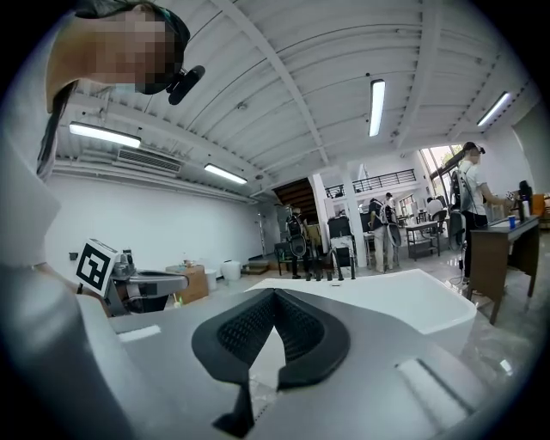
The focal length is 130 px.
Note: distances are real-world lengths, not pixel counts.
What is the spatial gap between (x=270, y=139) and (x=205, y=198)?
2353 mm

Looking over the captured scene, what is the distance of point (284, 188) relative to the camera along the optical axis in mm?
4171

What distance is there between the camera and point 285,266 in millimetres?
3457

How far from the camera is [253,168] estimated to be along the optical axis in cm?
293.2

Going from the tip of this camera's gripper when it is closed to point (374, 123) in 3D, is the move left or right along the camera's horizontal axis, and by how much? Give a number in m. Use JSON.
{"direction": "right", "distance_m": 1.522}

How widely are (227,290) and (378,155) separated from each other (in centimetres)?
458.9

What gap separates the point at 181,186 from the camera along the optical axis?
2.40m

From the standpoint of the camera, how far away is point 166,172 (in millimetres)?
2018

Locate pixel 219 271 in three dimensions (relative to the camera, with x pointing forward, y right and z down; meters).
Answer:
(3.331, -1.580, 1.381)

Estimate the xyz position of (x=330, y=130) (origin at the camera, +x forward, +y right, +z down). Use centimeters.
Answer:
(202.1, 100.6, -171.9)

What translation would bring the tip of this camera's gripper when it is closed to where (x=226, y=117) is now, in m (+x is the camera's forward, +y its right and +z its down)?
(1.400, -0.712, -1.570)

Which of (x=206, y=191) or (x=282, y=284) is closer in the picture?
(x=282, y=284)

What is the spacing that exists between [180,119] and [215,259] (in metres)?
3.20

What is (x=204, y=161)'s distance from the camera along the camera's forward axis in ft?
7.75

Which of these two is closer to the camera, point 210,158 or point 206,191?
point 210,158

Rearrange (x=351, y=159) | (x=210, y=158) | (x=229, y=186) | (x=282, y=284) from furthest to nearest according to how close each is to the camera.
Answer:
(x=229, y=186)
(x=351, y=159)
(x=210, y=158)
(x=282, y=284)

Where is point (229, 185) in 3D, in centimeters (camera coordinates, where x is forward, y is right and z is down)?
(364.9, -137.4, -110.3)

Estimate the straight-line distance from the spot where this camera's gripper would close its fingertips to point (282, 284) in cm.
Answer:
116.2

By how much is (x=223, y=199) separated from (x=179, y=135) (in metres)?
2.50

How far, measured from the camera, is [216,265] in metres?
3.31

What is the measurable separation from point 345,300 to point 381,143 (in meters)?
3.54

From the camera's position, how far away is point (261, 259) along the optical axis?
4.46m

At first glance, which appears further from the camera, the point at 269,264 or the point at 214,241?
the point at 269,264

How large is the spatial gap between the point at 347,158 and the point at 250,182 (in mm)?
2715

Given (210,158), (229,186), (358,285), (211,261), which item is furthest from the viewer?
(229,186)

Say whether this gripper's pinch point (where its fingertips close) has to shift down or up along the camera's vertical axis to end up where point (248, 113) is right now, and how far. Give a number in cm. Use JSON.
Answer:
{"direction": "up", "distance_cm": 161.8}

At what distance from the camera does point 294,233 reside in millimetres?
2627
